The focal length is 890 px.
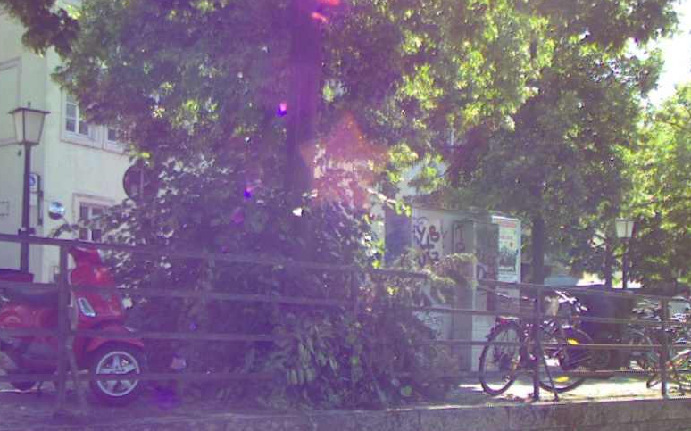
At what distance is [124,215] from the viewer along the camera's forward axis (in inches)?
282

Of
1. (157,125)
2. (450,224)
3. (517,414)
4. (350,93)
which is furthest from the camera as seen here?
(157,125)

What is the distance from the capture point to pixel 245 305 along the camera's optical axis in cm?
698

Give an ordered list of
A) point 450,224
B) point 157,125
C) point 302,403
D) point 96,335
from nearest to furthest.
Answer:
point 96,335, point 302,403, point 450,224, point 157,125

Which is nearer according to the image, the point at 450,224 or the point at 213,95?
the point at 450,224

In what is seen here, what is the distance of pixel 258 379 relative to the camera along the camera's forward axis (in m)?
6.40

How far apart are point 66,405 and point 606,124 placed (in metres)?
15.8

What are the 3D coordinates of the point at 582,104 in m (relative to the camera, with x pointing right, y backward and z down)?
(4.58, -18.69, -2.06)

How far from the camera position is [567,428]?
27.1 ft

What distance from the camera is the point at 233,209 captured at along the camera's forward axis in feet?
23.5

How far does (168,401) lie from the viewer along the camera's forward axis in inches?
248

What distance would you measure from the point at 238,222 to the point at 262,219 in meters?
0.34

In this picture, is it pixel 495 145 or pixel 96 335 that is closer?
pixel 96 335

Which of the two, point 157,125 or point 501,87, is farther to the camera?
point 157,125

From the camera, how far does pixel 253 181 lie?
287 inches

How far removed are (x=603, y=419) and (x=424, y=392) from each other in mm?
1923

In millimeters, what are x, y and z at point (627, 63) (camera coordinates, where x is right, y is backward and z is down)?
(5583, -19376, -2923)

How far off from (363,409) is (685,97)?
68.3 ft

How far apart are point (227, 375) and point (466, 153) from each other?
1467 cm

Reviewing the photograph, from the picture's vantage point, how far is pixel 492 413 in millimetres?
7453

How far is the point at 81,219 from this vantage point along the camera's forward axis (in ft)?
24.4

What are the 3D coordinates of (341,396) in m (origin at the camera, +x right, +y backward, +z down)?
(-0.04, -6.85, 1.35)

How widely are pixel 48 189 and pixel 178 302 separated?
1592cm
